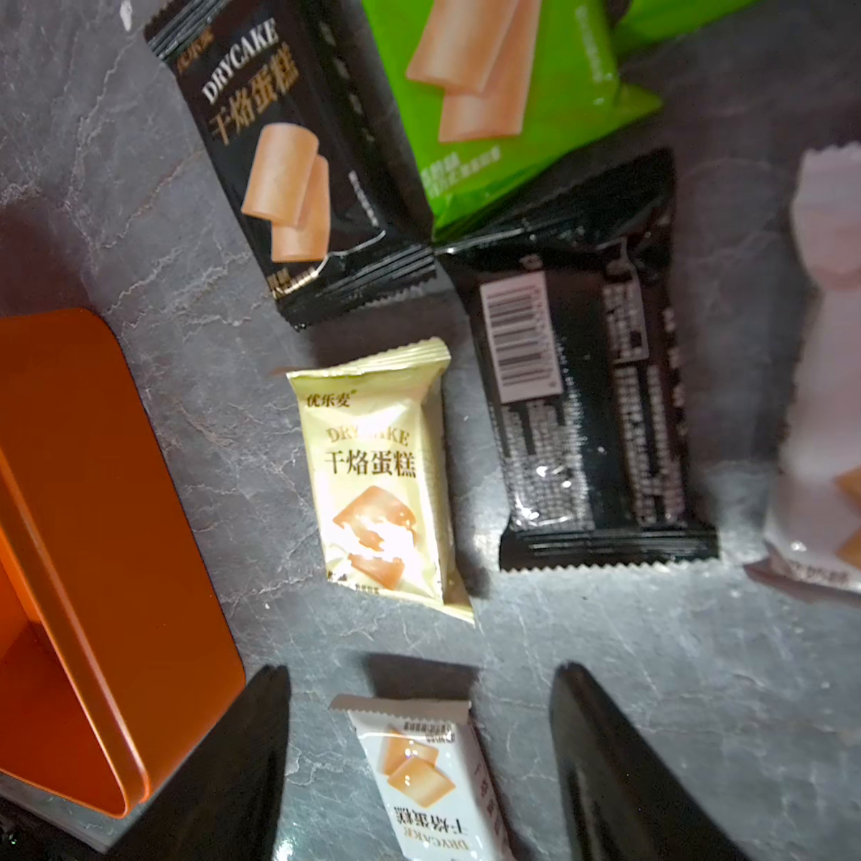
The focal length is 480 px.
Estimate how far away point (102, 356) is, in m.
0.190
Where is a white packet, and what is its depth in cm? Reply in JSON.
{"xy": [420, 742], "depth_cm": 17.0}
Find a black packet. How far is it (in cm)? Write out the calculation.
Pixel: (559, 276)
Edges: (554, 199), (597, 564)
Apparent size = sqrt((597 - 554)^2 + (564 - 199)^2) = 368 px
True size: about 8.3 cm
Distance = focal length * true size / apparent size = 480 * 8.3 / 368 = 10.8 cm
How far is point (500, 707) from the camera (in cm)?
16.9
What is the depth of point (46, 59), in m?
0.168
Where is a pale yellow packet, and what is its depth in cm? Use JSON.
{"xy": [367, 402], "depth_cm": 13.6}
